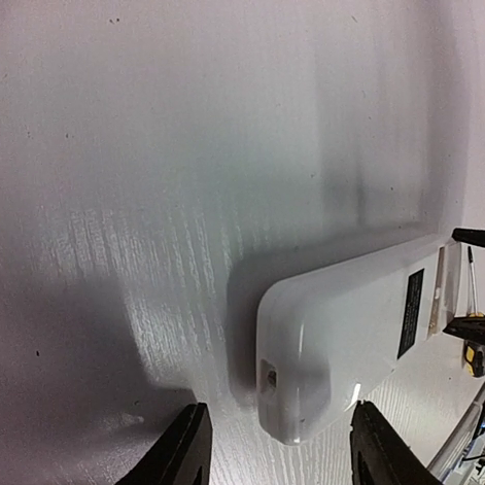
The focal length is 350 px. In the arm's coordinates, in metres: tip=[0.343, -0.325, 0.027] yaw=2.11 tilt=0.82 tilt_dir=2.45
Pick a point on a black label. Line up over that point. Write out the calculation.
Black label: pixel (414, 290)
Spot straight below the gripper: (278, 422)
Error right in the image ≈ 0.073 m
Error up in the image ≈ 0.023 m
Image right, in the arm's axes = (cos(yaw), sin(yaw)) = (cos(2.11), sin(2.11)) = (-0.513, 0.858)
Image up, in the arm's axes = (-sin(yaw), cos(yaw)) = (-0.858, -0.513)
Move = error right × image right + error up × image up = 0.073 × (-0.513, 0.858) + 0.023 × (-0.858, -0.513) = (-0.057, 0.051) m
Goal = tip + move = (0.343, -0.325) + (-0.057, 0.051) = (0.286, -0.274) m
Distance to move = √((-0.057)² + 0.051²) = 0.076 m
Lined up before moving (within 0.02 m)? 0.076 ≥ 0.02, so no
